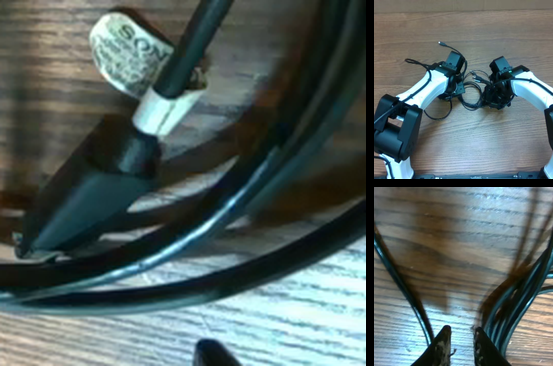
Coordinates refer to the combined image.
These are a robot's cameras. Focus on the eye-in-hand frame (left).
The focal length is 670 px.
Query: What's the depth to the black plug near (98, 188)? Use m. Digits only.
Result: 0.096
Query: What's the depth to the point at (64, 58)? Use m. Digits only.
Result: 0.095
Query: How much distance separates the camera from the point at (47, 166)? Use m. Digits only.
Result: 0.107
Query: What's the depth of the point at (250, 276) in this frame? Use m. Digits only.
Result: 0.103
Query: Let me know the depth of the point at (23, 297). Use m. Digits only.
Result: 0.110
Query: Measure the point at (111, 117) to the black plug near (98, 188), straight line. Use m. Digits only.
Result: 0.011
